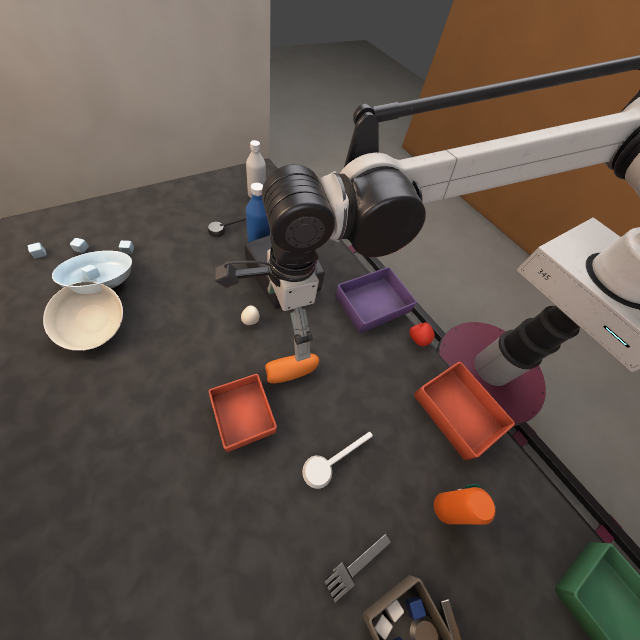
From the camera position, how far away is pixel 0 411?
63.9 cm

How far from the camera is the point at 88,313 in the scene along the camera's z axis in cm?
75.4

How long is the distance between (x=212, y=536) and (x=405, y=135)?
10.607 ft

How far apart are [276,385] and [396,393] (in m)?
0.291

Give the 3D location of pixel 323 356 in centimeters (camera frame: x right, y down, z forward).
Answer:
(0.9, 9.2, 80.3)

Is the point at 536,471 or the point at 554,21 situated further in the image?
the point at 554,21

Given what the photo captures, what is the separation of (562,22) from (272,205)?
7.453ft

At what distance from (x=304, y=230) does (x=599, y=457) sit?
1.912 meters

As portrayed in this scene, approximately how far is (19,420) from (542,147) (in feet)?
3.294

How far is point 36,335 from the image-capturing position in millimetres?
732

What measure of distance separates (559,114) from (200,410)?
92.14 inches

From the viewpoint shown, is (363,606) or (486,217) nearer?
(363,606)

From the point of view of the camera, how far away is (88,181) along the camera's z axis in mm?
1616

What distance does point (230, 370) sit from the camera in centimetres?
75.0

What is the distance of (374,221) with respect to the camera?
1.164 ft

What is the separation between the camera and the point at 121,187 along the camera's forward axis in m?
1.726

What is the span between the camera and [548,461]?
143.1 centimetres

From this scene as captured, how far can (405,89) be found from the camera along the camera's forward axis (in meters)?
3.406

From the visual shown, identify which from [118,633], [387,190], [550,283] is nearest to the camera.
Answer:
[387,190]

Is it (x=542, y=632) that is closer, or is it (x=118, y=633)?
(x=118, y=633)

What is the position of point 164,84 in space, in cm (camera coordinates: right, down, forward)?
(-72.3, -109.6, 148.3)

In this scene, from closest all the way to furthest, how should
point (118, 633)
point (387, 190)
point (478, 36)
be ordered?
1. point (387, 190)
2. point (118, 633)
3. point (478, 36)

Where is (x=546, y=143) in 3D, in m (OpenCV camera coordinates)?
(0.286, -0.223, 0.403)
